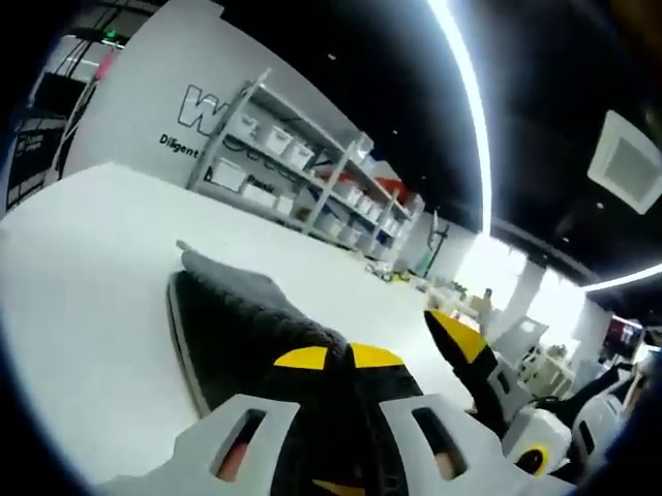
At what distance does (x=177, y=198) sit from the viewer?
0.604 m

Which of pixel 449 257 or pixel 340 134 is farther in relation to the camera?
pixel 449 257

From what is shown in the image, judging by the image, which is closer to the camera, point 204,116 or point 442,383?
point 442,383

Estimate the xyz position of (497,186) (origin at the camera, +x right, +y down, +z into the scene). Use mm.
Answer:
(2915, -1096, 3046)

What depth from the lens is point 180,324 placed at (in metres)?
0.170

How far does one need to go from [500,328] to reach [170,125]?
684.1 centimetres

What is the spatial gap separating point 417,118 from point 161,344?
3.313 m

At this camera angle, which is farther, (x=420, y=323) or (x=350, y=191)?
(x=350, y=191)

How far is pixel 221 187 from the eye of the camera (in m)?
2.045

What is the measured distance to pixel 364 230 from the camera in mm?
4466

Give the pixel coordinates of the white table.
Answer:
[83, 279]

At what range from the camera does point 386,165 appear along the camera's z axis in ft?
14.337

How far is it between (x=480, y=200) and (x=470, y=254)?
1726mm

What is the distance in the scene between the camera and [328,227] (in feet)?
10.876

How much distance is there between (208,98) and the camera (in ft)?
5.812

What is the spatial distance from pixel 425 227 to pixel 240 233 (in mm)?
5611

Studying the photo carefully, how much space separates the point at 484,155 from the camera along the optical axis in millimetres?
2111

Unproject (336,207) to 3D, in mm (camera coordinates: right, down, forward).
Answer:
(33, -722, 3899)
